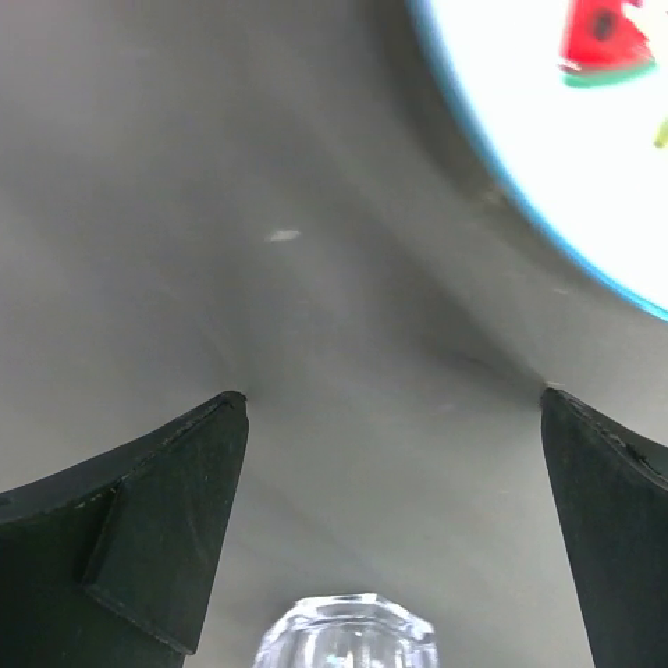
range to the white watermelon plate at (660, 153) from gripper tips = 88 mm.
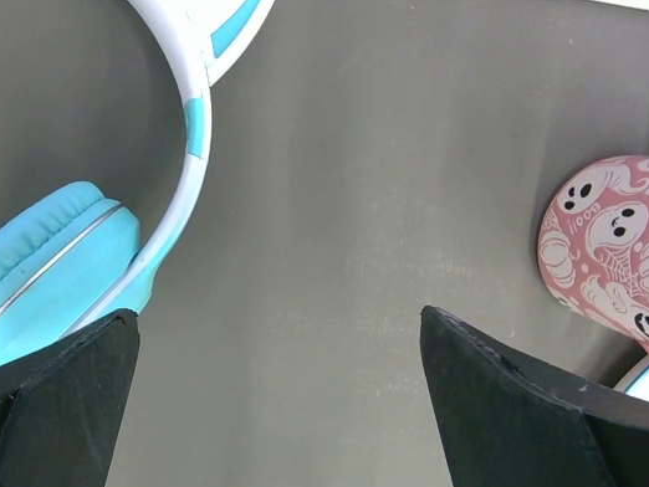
range to the red tumbler at (609, 251) from gripper tips = 155 mm.
